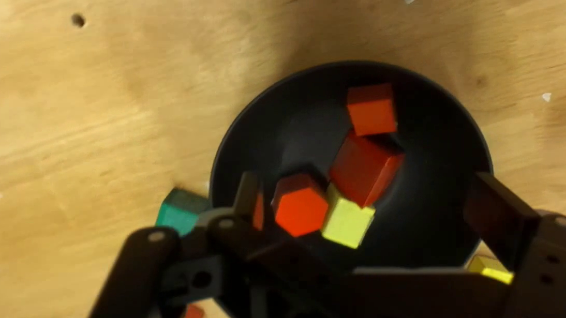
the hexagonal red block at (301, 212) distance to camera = 27 cm
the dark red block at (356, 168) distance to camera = 27 cm
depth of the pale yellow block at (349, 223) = 27 cm
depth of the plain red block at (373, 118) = 25 cm
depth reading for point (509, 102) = 27 cm
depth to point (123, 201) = 31 cm
